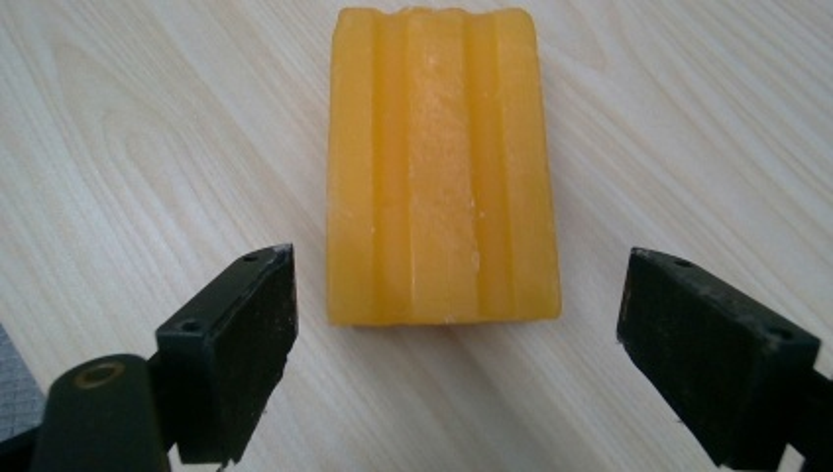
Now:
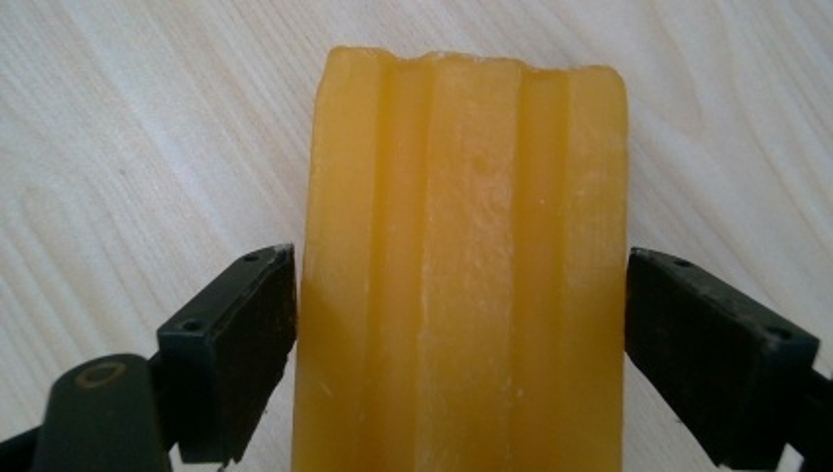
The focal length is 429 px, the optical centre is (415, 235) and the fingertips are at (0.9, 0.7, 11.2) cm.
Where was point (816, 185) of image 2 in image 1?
[694, 97]
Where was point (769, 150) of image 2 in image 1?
[655, 75]
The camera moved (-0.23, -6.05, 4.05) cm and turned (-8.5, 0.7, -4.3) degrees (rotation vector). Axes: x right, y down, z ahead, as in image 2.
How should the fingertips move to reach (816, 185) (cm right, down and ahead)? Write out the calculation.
Same point in image 1: (694, 97)
Lens distortion: small
Without the rotation = (694, 97) rotated by (8.5, -0.7, 4.3) degrees = (715, 47)
Shift in y = 47 − 185 = -138 px
Pixels from centre = 47 − 235 = -188 px
Depth = (focal length × move down − pixels from centre × move ahead) / shift = (429 × (-6.05) − (-188) × 4.05) / (-138) = (-2595.45 − (-761.4)) / (-138) = -1834.05 / (-138) = 13.3 cm
Right of the camera ≈ 12.6 cm
Down from the camera ≈ -1.6 cm
Offset = (right, down, depth) − fingertips = (12.6, -1.6, 13.3) − (0.9, 0.7, 11.2) = (11.7, -2.3, 2.1) cm
Between the fingers? no
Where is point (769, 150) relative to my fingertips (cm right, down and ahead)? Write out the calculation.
Same point in image 1: (655, 75)
Lens distortion: small
Without the rotation = (655, 75) rotated by (8.5, -0.7, 4.3) degrees = (678, 19)
Shift in y = 19 − 150 = -131 px
Pixels from centre = 19 − 235 = -216 px
Depth = (focal length × move down − pixels from centre × move ahead) / shift = (429 × (-6.05) − (-216) × 4.05) / (-131) = (-2595.45 − (-874.8)) / (-131) = -1720.65 / (-131) = 13.1 cm
Right of the camera = (x − centre x) × depth / focal length = (769 − 415) × 13.1 / 429 = 10.8 cm
Down from the camera = (y − centre y) × depth / focal length = (150 − 235) × 13.1 / 429 = -2.6 cm
Offset = (right, down, depth) − fingertips = (10.8, -2.6, 13.1) − (0.9, 0.7, 11.2) = (9.9, -3.3, 1.9) cm
Between the fingers? no
